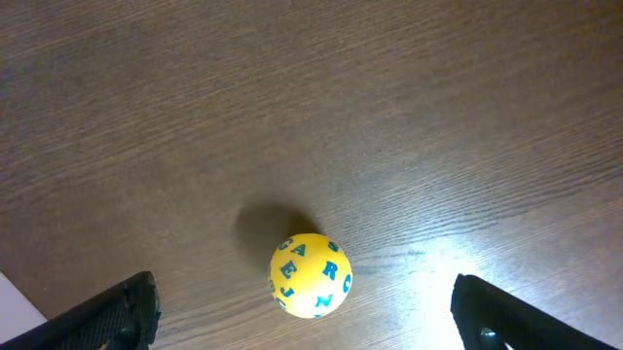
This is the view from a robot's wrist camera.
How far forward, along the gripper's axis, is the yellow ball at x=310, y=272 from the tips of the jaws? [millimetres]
105
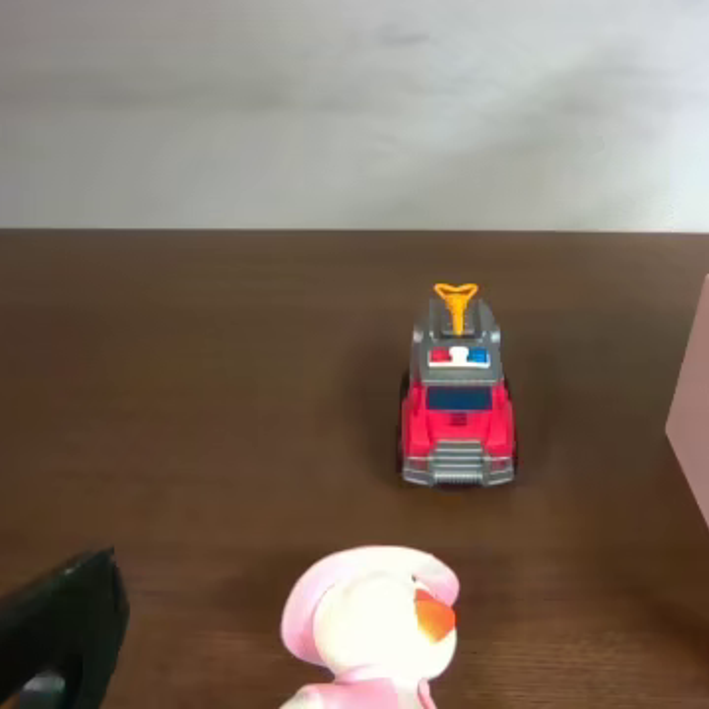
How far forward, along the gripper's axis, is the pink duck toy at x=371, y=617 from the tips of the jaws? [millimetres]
94
